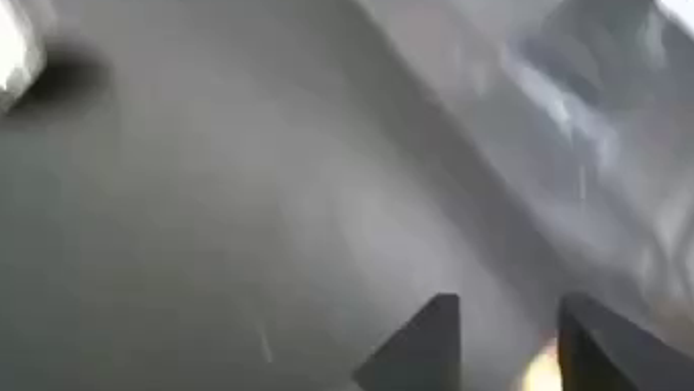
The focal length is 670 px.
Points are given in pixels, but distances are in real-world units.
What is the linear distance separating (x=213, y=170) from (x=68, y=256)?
0.172 feet

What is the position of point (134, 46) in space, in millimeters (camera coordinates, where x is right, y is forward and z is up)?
(-73, 246, 52)

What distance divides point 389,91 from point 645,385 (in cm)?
17.1

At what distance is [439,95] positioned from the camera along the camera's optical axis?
22.5cm

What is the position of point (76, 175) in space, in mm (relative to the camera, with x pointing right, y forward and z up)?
(-87, 234, 7)

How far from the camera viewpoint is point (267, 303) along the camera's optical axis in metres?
0.213

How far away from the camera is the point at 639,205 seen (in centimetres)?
20.3

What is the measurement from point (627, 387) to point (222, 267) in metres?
0.164

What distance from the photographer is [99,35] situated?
0.249 m

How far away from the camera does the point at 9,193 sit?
235mm

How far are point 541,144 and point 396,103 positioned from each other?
0.167 ft

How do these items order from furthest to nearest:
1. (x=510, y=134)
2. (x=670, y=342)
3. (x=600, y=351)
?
(x=510, y=134), (x=670, y=342), (x=600, y=351)

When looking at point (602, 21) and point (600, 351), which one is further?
point (602, 21)

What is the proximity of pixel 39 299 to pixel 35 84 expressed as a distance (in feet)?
0.245

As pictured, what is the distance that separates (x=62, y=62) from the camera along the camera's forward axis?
0.247 meters

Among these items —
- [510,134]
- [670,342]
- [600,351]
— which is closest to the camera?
[600,351]

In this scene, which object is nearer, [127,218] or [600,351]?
[600,351]

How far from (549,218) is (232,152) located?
10.7 centimetres

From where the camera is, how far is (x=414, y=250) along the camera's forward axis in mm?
211

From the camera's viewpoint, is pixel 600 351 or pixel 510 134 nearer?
pixel 600 351

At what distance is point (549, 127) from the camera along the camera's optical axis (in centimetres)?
21.5

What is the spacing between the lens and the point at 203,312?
0.705 ft

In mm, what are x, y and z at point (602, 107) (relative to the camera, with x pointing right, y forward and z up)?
(86, 213, 30)
